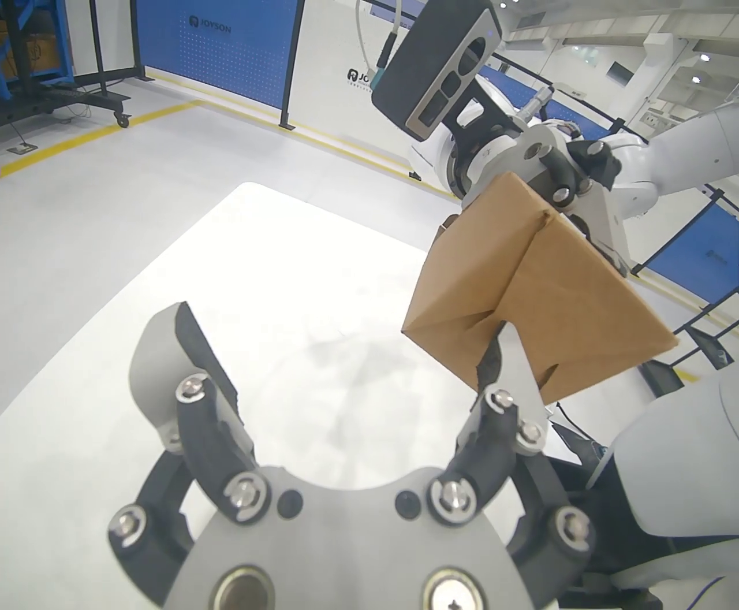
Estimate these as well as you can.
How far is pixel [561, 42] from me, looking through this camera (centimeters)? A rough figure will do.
324
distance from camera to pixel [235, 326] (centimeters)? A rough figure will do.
37
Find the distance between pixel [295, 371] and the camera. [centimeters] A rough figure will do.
35
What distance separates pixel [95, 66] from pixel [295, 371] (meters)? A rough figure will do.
3.49
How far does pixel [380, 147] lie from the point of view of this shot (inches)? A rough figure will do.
108
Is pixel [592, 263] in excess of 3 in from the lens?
Yep
